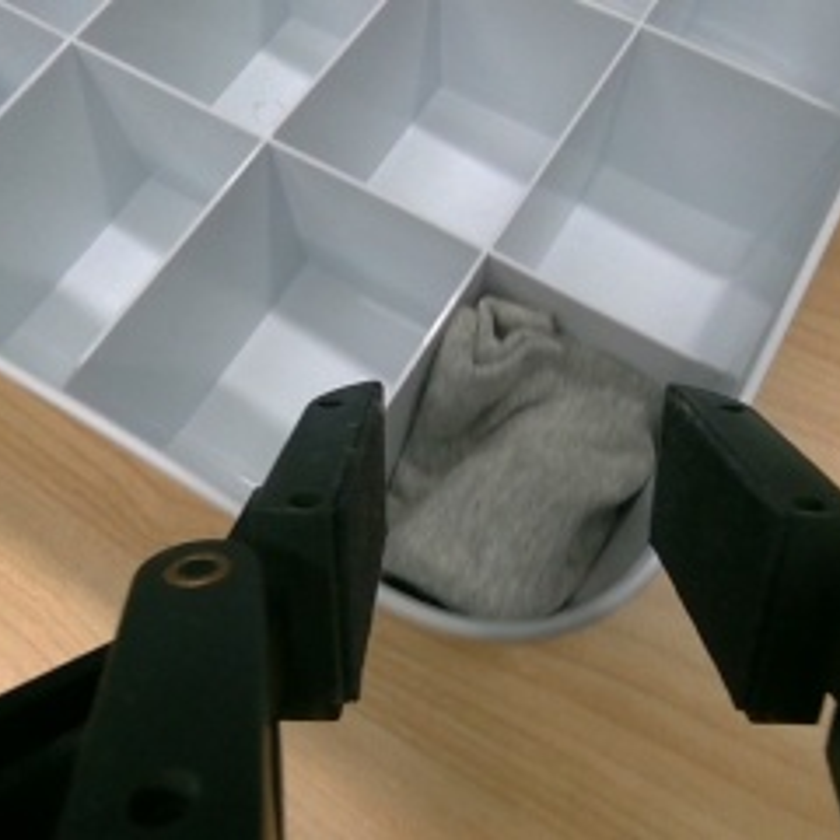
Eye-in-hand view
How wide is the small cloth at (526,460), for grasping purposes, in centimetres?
5.1

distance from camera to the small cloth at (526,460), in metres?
0.175

